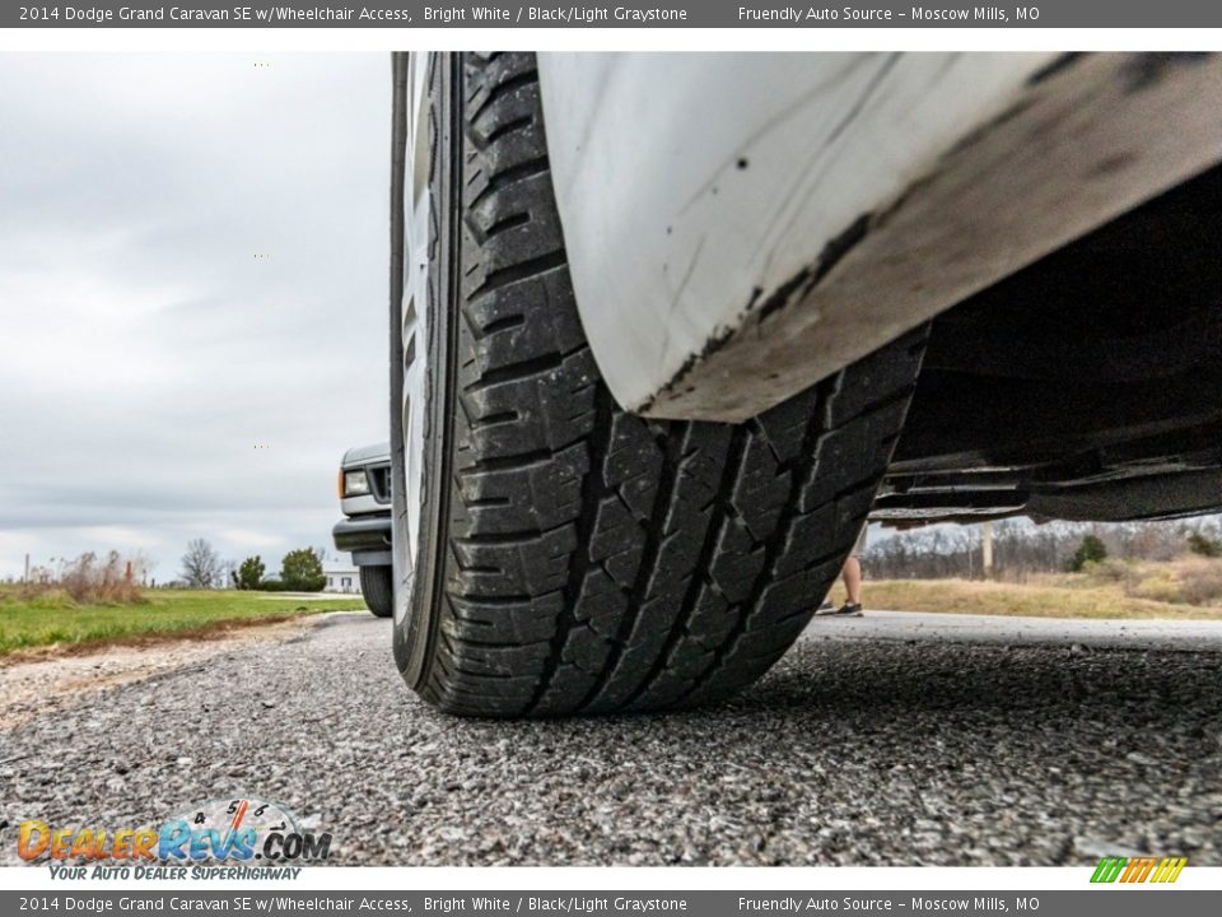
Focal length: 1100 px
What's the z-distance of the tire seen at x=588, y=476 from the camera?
78.2 cm.

